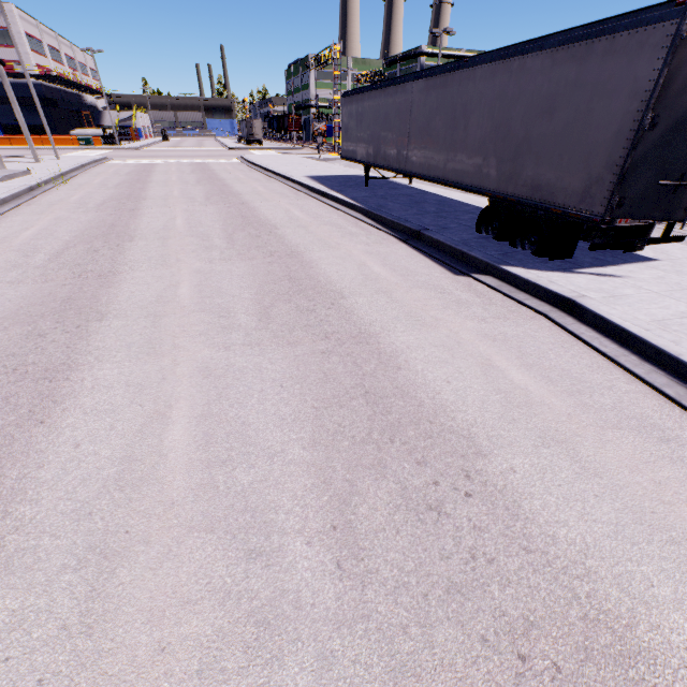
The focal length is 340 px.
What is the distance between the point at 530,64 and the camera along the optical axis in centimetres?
667

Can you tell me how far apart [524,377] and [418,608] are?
2.87 metres

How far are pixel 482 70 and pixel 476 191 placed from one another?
2.56 m

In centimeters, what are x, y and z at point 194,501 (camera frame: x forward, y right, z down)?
(266, -115, 122)

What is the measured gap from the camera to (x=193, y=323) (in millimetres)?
5090

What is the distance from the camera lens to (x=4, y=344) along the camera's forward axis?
179 inches

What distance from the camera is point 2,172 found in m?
16.8

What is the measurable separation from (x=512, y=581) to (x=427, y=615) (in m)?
0.61

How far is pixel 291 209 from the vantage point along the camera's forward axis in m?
12.4

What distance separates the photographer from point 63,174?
19281 mm

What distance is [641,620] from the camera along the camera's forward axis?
204 centimetres

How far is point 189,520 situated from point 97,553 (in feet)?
1.92

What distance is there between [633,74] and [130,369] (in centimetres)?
812

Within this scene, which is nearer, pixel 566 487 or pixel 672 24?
pixel 566 487

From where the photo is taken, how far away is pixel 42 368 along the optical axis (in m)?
4.10

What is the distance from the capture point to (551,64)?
627cm

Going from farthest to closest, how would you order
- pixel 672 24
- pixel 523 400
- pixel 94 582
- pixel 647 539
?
pixel 672 24, pixel 523 400, pixel 647 539, pixel 94 582

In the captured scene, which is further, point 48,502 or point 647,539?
point 48,502

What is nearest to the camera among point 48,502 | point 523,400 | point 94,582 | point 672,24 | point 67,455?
point 94,582

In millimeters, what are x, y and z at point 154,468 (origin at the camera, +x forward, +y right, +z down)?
(2912, -1606, 1060)

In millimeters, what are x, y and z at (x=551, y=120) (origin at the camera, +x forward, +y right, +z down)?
(6434, 3890, -4172)

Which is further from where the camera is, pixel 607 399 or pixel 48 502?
pixel 607 399

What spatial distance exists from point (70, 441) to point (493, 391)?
4.25 meters
